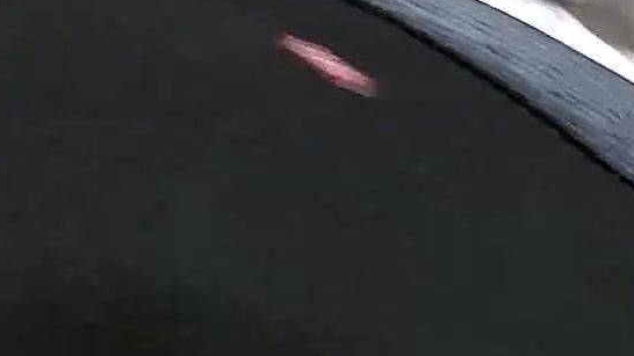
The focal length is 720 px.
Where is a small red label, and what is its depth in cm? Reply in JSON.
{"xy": [326, 64], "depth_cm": 21.6}
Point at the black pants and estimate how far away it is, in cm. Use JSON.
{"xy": [238, 244], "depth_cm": 18.6}
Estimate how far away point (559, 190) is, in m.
0.218
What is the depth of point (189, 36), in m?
0.208
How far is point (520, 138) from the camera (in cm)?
22.2
